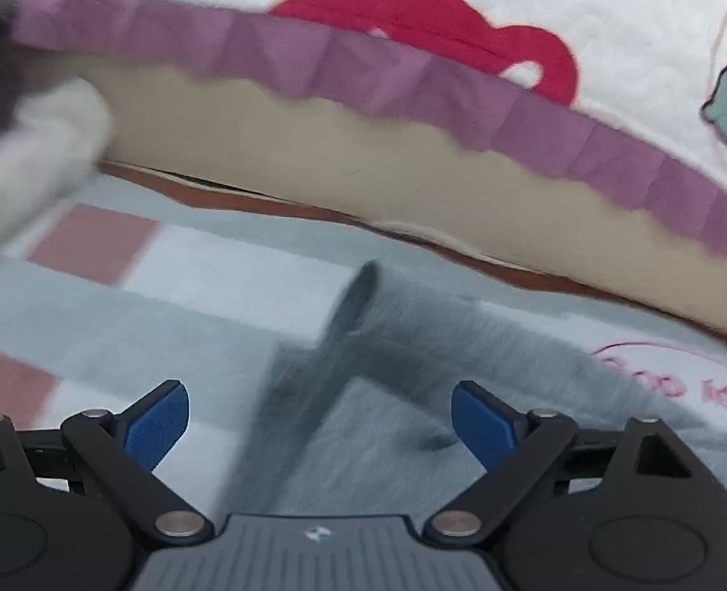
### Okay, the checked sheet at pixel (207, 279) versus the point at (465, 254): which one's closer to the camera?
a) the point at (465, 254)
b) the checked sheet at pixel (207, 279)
b)

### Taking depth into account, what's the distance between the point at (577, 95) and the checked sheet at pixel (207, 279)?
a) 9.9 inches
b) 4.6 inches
a)

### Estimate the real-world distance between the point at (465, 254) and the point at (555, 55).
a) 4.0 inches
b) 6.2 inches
b)

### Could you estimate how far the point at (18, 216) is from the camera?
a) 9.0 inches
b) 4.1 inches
a)

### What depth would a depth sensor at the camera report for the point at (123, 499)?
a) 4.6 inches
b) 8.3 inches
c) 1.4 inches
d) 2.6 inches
d)

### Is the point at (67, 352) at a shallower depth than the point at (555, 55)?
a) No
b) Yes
b)

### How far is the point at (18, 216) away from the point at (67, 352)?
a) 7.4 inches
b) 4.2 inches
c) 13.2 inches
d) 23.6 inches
b)

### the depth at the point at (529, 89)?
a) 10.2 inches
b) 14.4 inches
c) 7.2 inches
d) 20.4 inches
a)

